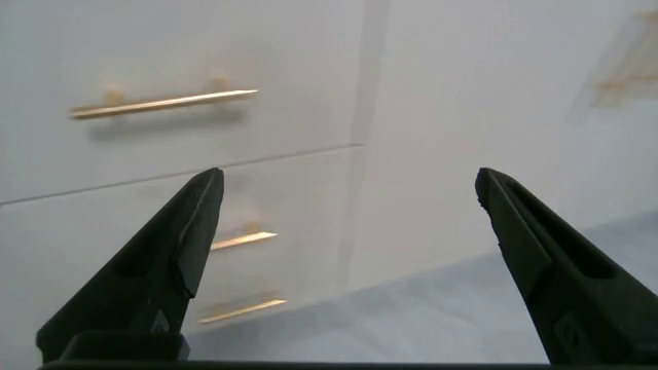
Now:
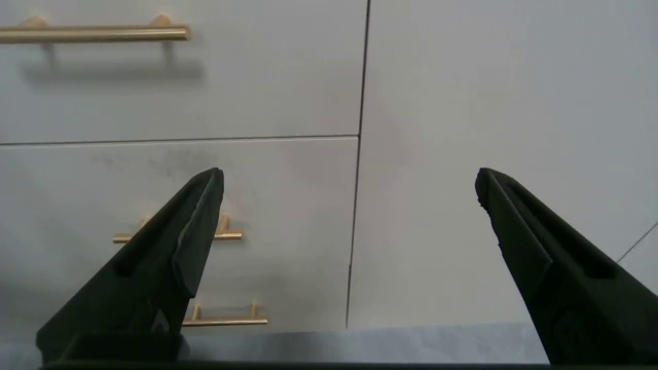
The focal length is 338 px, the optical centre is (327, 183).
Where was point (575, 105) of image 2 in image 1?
[477, 119]
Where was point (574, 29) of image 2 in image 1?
[471, 79]
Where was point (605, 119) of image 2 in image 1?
[494, 124]
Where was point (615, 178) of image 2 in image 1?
[505, 158]
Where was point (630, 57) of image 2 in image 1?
[502, 90]
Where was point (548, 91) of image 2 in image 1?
[462, 114]
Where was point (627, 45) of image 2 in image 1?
[499, 84]
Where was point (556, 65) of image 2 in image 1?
[465, 99]
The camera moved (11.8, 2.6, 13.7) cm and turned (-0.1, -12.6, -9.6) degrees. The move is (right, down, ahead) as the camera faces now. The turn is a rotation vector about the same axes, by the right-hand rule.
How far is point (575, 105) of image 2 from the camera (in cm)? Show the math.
In image 1: (477, 119)
Lens distortion: small
Corrected for the turn = (477, 119) rotated by (0.1, 12.6, 9.6) degrees = (588, 146)
Parallax in y = 146 - 105 = 41 px
Pixels from centre = 146 - 183 = -37 px
Depth = (focal length * move down - pixels from centre * move ahead) / parallax = (338 * 2.6 - (-37) * 13.7) / 41 = (878.8 - (-506.9)) / 41 = 1385.7 / 41 = 33.8 cm
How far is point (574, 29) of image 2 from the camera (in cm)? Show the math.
In image 1: (471, 79)
Lens distortion: small
Corrected for the turn = (471, 79) rotated by (0.1, 12.6, 9.6) degrees = (588, 100)
Parallax in y = 100 - 29 = 71 px
Pixels from centre = 100 - 183 = -83 px
Depth = (focal length * move down - pixels from centre * move ahead) / parallax = (338 * 2.6 - (-83) * 13.7) / 71 = (878.8 - (-1137.1)) / 71 = 2015.9 / 71 = 28.4 cm
